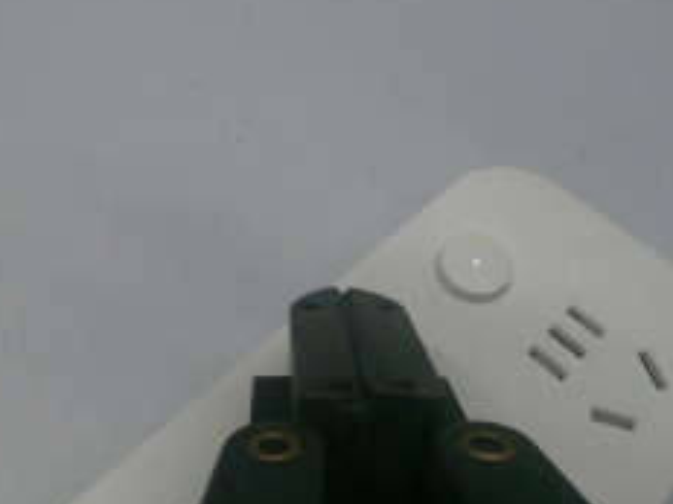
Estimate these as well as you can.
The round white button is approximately 0.6 inches in width.
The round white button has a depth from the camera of 4.8 inches.
